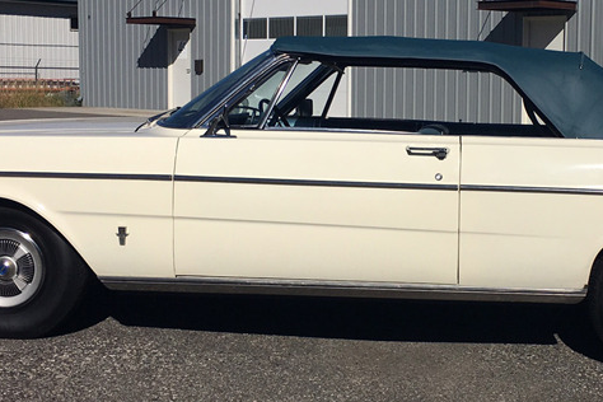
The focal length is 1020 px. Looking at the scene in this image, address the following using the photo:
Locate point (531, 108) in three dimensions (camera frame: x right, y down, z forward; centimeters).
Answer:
(114, -46, 499)

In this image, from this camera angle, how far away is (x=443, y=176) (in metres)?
4.44

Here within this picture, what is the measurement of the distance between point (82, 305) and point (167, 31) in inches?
724

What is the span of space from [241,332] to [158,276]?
0.59m

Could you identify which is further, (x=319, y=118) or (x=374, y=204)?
(x=319, y=118)

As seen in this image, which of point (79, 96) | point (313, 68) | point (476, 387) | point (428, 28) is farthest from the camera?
point (79, 96)

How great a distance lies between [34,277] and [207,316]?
95cm

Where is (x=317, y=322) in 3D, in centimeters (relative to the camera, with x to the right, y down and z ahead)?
(9, 63, 536)

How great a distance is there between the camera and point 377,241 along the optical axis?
453cm

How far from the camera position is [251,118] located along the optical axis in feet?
16.2

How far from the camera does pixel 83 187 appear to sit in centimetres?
482

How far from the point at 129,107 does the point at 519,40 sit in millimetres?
11506

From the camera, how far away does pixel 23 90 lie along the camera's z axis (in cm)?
3183

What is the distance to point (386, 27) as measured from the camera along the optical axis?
18.0 meters

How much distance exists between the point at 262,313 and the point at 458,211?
5.00 ft

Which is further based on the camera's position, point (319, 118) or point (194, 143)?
point (319, 118)

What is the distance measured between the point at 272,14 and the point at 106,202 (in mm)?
16202

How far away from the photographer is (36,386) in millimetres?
4378

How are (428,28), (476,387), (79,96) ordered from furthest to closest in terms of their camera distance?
(79,96), (428,28), (476,387)

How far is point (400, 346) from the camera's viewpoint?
4908mm

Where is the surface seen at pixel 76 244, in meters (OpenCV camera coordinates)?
(-1.02, 0.20, 4.84)

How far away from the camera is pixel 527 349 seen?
4.83m
